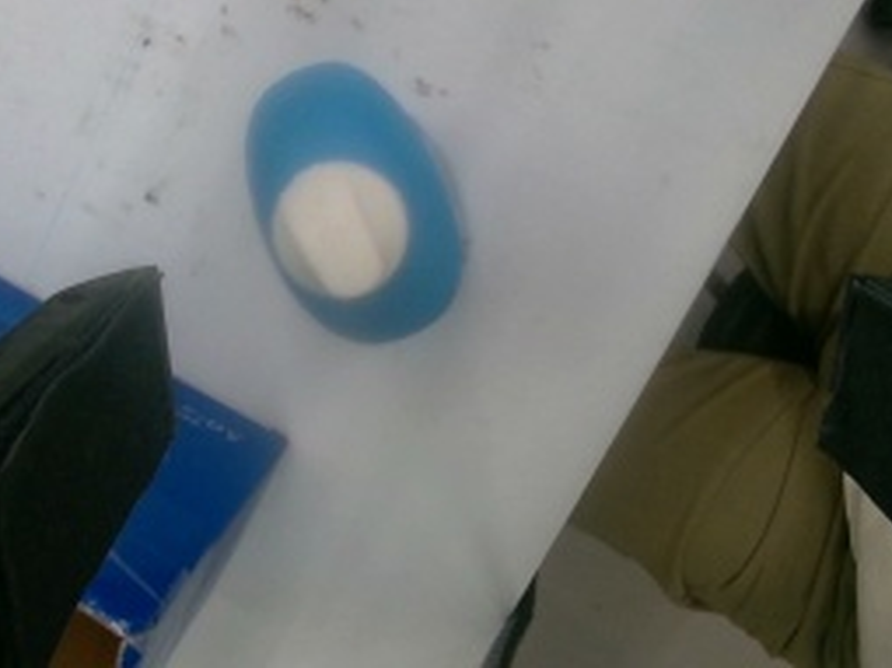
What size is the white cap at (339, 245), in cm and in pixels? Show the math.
Real size ≈ 3.2 cm
Edge pixels: (339, 162), (339, 295)
Size in the image = 295 − 162 = 133 px
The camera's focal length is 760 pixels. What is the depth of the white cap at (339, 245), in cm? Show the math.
Depth = focal length × real size / size in the image = 760 × 3.2 / 133 = 18.3 cm
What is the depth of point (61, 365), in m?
0.074
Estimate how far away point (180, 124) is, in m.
0.373
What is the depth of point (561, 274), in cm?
36.9
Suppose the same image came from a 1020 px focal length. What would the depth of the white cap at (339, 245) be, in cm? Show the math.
Depth = focal length × real size / size in the image = 1020 × 3.2 / 133 = 24.5 cm
